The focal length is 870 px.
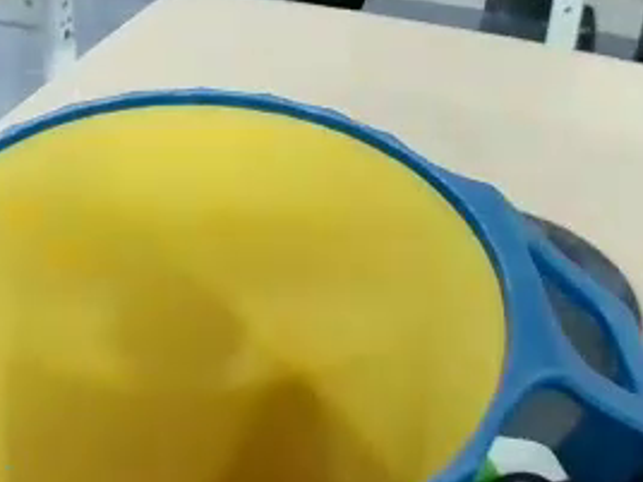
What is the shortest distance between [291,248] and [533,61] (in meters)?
0.43

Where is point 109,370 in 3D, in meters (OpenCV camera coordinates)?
(-0.036, 0.023, 0.145)

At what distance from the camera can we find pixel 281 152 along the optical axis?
0.13 meters

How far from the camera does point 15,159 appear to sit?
0.12m

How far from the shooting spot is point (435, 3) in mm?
3027

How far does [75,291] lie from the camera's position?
0.14 m

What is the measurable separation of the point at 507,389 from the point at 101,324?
0.07 meters

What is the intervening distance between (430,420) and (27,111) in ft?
1.22

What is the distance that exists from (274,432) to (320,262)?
0.124 ft

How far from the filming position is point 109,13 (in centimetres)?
282.5

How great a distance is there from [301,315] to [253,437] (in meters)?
0.03

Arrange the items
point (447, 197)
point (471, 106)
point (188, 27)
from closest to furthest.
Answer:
point (447, 197)
point (471, 106)
point (188, 27)

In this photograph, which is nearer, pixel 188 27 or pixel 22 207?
pixel 22 207

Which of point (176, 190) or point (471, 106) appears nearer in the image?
point (176, 190)

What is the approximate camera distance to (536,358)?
0.10 meters

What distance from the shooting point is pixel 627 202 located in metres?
0.40

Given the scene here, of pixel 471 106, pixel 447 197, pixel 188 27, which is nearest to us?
pixel 447 197

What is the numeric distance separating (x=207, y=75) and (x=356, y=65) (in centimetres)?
8.9

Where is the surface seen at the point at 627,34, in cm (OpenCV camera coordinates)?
(113.6, -72.0, 299.1)

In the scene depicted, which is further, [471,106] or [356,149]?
[471,106]

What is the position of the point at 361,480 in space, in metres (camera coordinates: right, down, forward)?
(0.007, 0.040, 0.143)

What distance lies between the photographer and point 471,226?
0.374 feet

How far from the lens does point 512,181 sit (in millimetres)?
411
